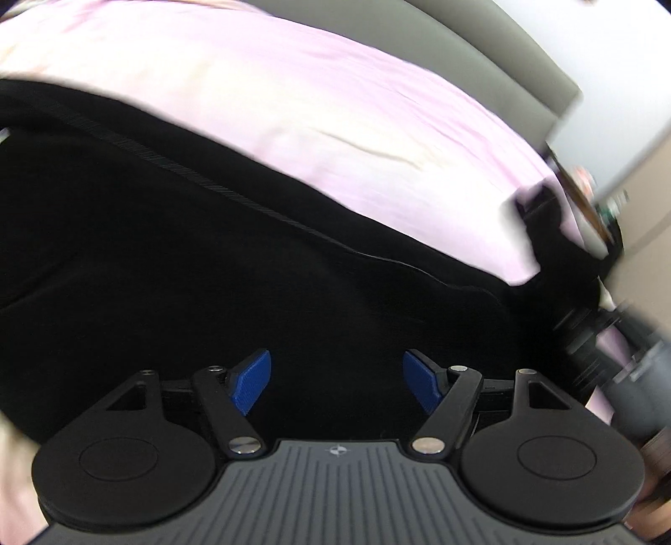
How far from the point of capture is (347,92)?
0.453m

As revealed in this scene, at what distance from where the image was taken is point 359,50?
58.1 centimetres

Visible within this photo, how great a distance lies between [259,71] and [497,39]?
3.185 ft

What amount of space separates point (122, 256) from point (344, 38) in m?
0.717

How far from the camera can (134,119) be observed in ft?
0.843

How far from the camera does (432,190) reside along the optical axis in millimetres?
419

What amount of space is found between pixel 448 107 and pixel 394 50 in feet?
1.354

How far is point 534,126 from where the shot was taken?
1012 millimetres

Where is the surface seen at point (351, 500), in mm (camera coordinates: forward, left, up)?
(45, -2, -40)

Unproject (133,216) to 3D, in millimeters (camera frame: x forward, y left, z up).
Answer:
(231, 189, 60)

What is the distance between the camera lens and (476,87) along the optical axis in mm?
896

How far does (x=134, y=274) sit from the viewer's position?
0.693 feet

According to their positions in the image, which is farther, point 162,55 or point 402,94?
point 402,94

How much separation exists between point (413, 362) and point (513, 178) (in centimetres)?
66.7

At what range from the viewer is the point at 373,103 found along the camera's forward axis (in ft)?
1.544

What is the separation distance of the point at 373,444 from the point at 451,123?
68.2 centimetres

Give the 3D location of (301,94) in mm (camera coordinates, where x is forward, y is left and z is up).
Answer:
(391, 57, 275)

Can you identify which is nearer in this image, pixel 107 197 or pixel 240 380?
pixel 240 380

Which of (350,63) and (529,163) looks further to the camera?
(529,163)

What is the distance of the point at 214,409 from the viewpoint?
7.3 cm

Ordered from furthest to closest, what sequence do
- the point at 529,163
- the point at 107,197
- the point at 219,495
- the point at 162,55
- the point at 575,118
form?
1. the point at 575,118
2. the point at 529,163
3. the point at 162,55
4. the point at 107,197
5. the point at 219,495

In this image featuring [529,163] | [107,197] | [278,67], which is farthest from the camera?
[529,163]

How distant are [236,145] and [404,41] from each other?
86.5cm
